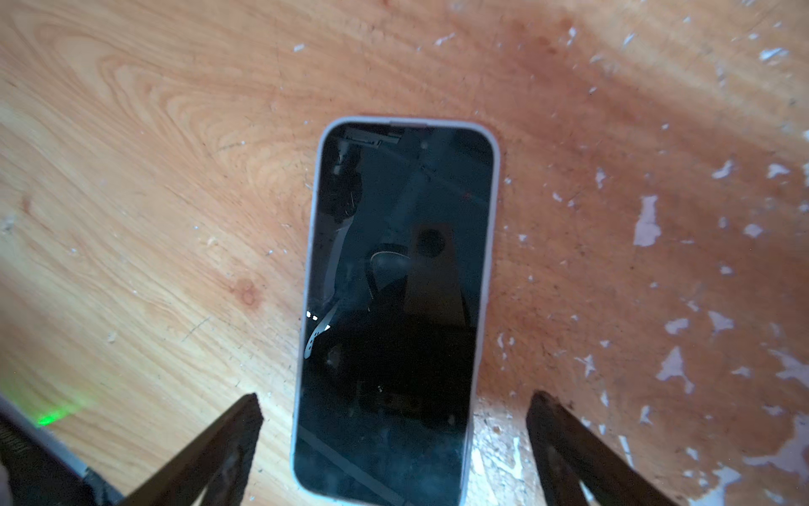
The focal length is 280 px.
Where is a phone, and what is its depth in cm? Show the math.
Location: (405, 176)
Opposite edges: (304, 303), (484, 319)
Apparent span = √((484 - 304)² + (319 - 303)²) = 181 px
True span ≈ 7.4 cm
Distance from the camera = focal length × true span / apparent span = 280 × 7.4 / 181 = 11.4 cm
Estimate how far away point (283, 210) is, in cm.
13.2
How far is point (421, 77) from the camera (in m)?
0.12
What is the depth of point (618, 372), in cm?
11.5
